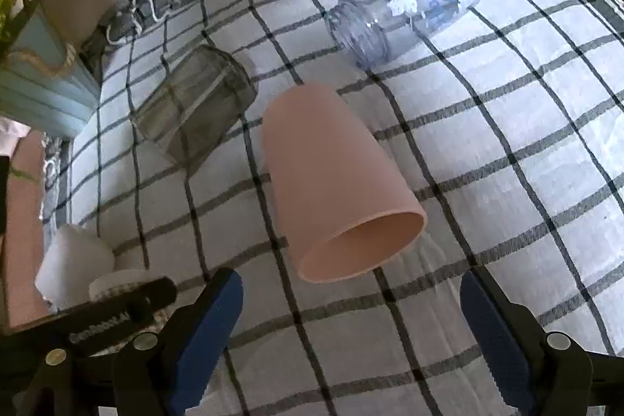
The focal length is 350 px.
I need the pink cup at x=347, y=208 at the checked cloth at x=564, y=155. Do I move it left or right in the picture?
right
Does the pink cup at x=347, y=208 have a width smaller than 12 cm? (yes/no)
yes
